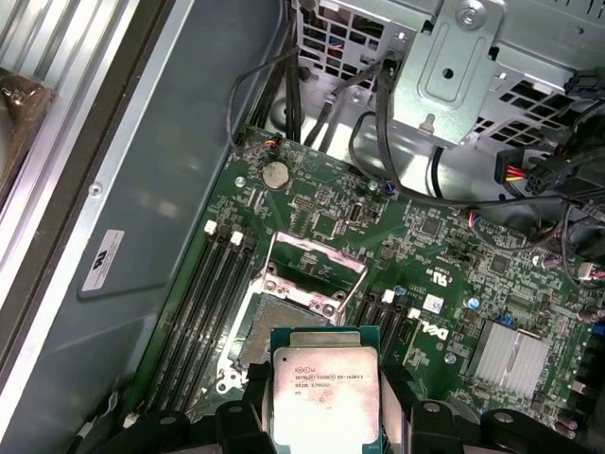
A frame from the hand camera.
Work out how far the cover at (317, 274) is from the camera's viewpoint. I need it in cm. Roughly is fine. About 28 cm
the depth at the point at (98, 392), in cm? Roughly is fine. About 24 cm
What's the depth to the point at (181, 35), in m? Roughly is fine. About 0.14 m
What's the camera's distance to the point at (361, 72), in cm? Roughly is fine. About 27 cm
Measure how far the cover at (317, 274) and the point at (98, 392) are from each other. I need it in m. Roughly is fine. About 0.16 m
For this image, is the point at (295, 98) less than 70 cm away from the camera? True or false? True
